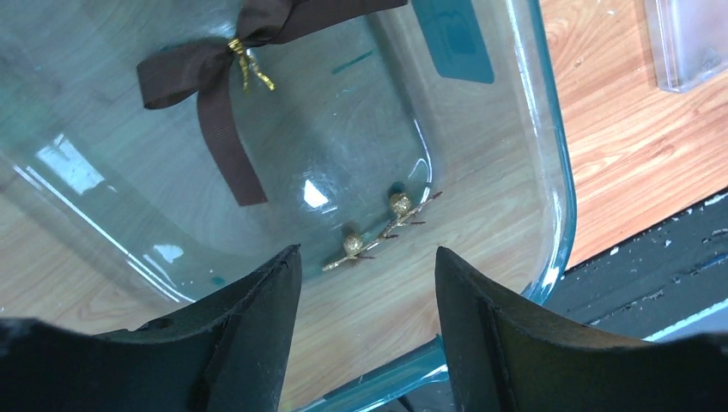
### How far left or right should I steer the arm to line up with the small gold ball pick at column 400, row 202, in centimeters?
Right 1.9 cm.

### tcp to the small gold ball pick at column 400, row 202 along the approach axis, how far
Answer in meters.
0.062 m.

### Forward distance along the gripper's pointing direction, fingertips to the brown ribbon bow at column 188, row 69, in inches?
2.6 in.

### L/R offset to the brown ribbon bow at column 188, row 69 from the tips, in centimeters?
Left 7.7 cm.

